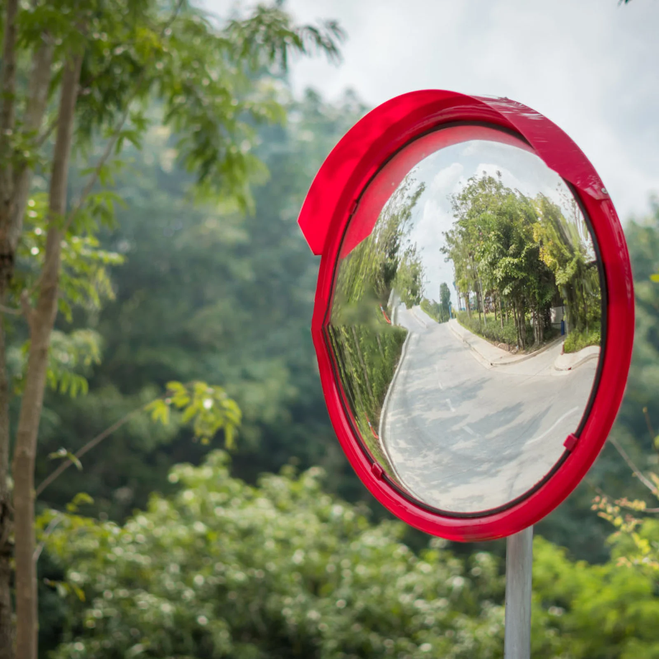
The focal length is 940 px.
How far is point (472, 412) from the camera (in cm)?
168.7
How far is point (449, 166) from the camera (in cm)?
175.0
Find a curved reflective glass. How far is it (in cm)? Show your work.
Location: (466, 319)
Edges: (463, 511), (468, 127)
Span in the image = √((468 − 463)² + (511 − 127)²) = 384 px
Real span ≈ 69.9 cm
Depth = focal length × real span / span in the image = 940 × 69.9 / 384 = 171.1 cm
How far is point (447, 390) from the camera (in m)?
1.73
